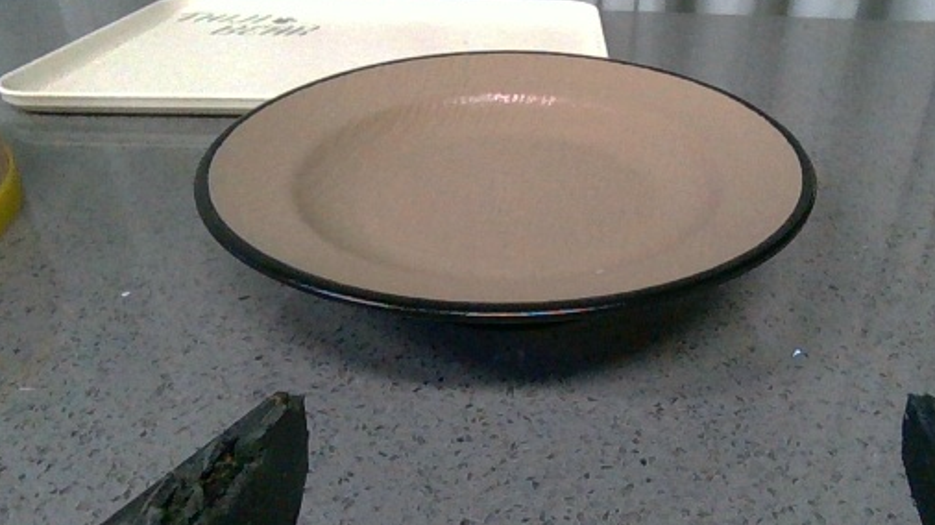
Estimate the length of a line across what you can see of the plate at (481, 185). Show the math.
Real size ≈ 21.1 cm
Opposite edges: (196, 186), (813, 186)
Size in pixels = 813 − 196 = 617 px
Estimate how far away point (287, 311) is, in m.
0.274
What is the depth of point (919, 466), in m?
0.096
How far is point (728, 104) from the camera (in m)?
0.323
